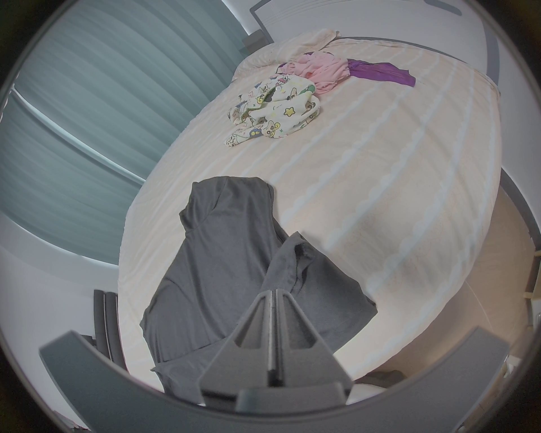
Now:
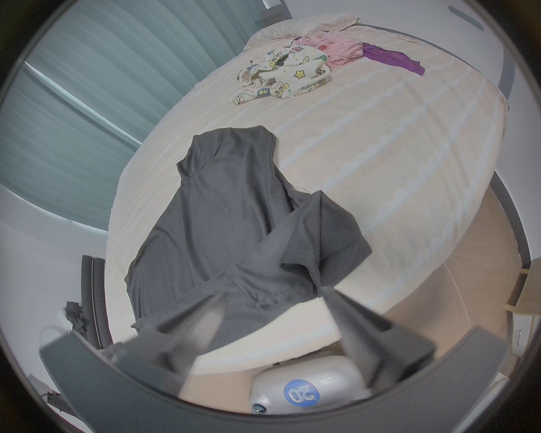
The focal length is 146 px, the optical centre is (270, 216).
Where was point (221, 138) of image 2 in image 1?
[219, 188]
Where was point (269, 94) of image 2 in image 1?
[261, 134]
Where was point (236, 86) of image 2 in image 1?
[228, 124]
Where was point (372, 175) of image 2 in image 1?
[376, 226]
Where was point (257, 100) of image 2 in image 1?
[251, 141]
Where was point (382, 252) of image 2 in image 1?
[388, 308]
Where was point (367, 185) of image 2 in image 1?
[372, 238]
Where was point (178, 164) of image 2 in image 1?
[181, 214]
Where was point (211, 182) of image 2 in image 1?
[214, 237]
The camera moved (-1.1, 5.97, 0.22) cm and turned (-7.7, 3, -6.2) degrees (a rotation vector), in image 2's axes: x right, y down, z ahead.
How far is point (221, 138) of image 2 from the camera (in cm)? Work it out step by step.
Same point in image 1: (219, 188)
Lens distortion: too large to triangulate
Depth ≈ 30.5 cm
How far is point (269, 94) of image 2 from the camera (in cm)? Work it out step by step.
Same point in image 1: (261, 134)
Lens distortion: too large to triangulate
Depth ≈ 30.9 cm
